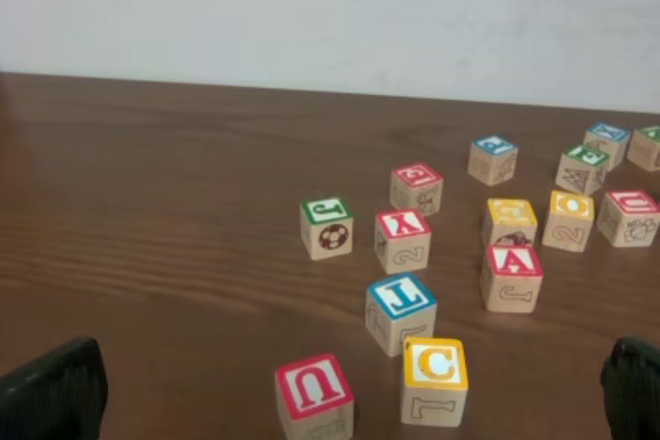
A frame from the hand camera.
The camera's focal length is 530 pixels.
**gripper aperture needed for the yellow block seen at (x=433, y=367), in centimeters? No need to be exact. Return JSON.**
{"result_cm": 3}

